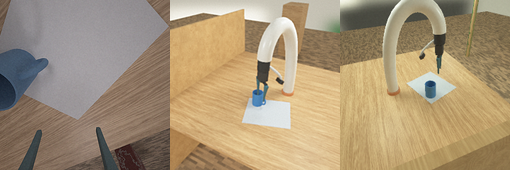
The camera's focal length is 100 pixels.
Q: The surface at x=157, y=131 vs the surface at x=13, y=27: is the first one nearer the camera? Format: JSON
A: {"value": false}
Q: What depth would a depth sensor at the camera report for the surface at x=57, y=155 (inches)? Format: JSON
A: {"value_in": 14.9}
Q: What's farther from the viewpoint: the surface at x=10, y=90 or the surface at x=111, y=85? Format: JSON
A: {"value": "surface at x=111, y=85"}
Q: Tell me the distance from the viewpoint to the surface at x=73, y=130. Answer in inches. Format: JSON
A: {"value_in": 12.4}
